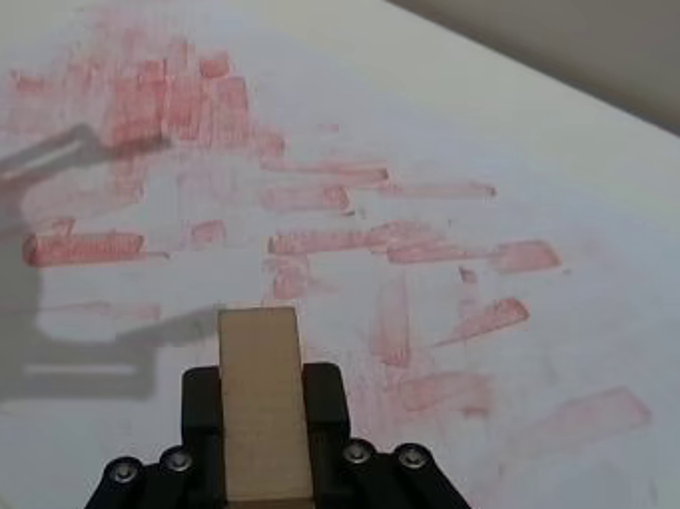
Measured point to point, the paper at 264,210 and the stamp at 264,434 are 130 mm apart.
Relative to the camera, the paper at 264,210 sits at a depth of 276 mm.
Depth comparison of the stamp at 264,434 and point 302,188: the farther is point 302,188.
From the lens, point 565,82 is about 330 mm away.
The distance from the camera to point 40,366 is 239 mm.
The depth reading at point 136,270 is 261 mm.
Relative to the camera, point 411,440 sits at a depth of 231 mm.
